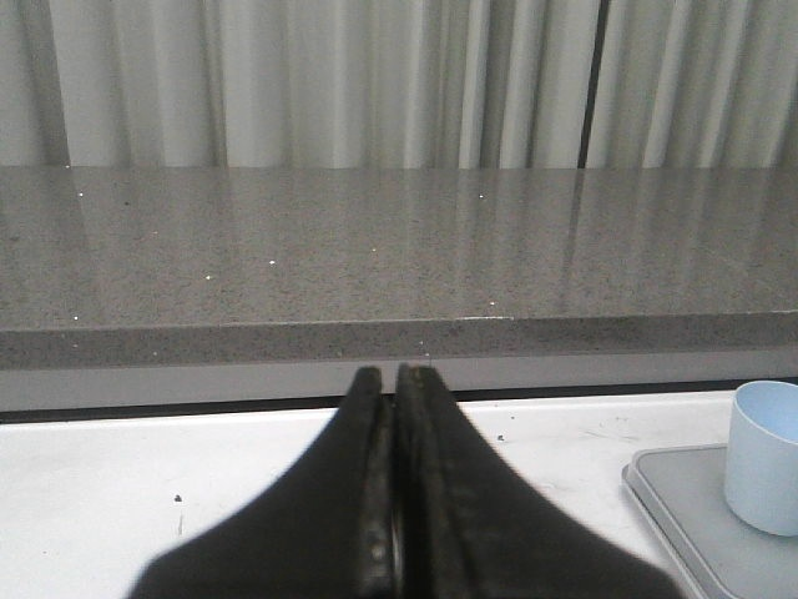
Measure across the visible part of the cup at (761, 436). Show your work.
Real size ≈ 9.9 cm
Edges: (761, 381), (761, 529)
Size in pixels = 529 - 381 = 148 px
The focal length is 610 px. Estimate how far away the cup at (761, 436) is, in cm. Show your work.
Depth = focal length · real size / size in pixels = 610 · 9.9 / 148 = 40.8 cm
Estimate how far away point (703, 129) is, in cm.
127.7
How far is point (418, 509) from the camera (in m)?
0.09
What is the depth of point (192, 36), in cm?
110.7
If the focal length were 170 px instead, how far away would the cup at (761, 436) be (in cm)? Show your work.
Depth = focal length · real size / size in pixels = 170 · 9.9 / 148 = 11.4 cm
